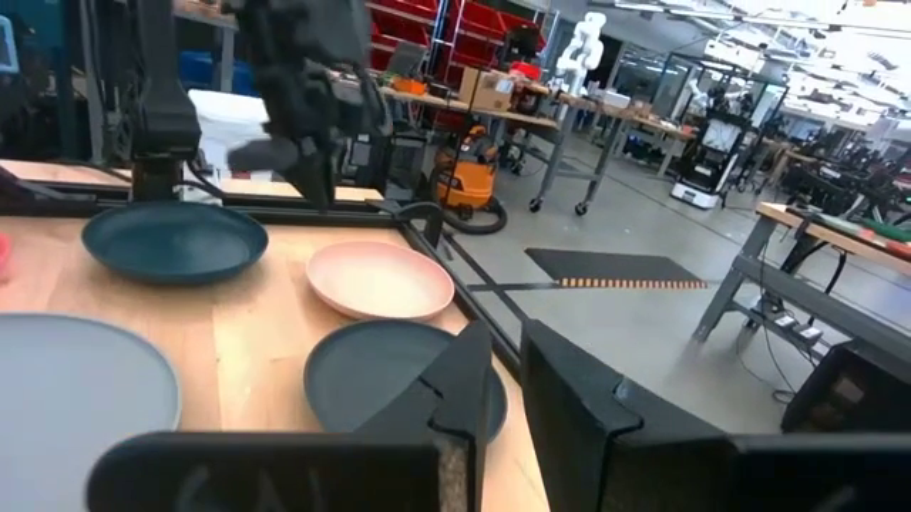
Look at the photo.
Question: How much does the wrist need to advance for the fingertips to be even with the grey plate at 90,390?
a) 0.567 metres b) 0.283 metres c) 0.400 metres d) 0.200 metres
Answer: d) 0.200 metres

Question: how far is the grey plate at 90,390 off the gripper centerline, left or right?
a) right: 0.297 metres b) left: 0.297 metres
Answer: b) left: 0.297 metres

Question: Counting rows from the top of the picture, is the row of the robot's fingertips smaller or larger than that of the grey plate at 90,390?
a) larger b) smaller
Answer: b) smaller

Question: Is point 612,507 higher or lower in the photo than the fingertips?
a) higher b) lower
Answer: b) lower

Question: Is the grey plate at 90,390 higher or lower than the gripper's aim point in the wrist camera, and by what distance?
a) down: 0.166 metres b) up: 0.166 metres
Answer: a) down: 0.166 metres

